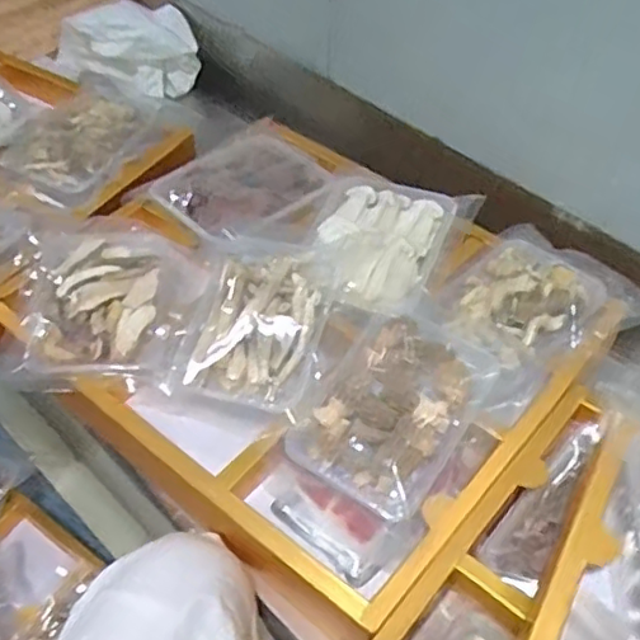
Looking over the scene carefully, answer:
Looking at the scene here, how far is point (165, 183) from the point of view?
28.64 inches

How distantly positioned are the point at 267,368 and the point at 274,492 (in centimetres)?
9.8

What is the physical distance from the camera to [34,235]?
0.705 meters

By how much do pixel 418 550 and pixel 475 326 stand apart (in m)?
0.206

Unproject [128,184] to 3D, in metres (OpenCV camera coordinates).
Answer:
(-0.200, -0.141, 0.765)

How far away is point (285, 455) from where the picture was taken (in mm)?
570

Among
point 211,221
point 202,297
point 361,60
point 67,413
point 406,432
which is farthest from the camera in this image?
point 67,413

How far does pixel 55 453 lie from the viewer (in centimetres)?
100.6

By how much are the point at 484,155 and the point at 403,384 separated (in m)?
0.385

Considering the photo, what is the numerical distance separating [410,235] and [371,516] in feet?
0.893

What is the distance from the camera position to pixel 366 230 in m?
0.683

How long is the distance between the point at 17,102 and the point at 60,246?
0.776 feet

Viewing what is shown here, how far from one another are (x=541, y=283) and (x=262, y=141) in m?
0.331

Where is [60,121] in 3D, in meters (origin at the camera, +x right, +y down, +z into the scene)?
(-0.280, -0.214, 0.790)

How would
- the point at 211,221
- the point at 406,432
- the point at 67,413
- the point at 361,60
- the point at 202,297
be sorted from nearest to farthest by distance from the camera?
the point at 406,432, the point at 202,297, the point at 211,221, the point at 361,60, the point at 67,413

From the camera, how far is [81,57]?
101.6 centimetres

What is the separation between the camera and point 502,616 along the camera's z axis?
50.8cm

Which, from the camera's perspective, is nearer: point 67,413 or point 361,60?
point 361,60

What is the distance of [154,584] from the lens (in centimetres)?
49.9

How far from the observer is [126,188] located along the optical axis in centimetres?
76.1

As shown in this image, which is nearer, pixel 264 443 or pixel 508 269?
pixel 264 443

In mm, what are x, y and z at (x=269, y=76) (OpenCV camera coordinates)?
(-71, -342, 1041)

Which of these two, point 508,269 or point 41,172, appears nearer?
point 508,269
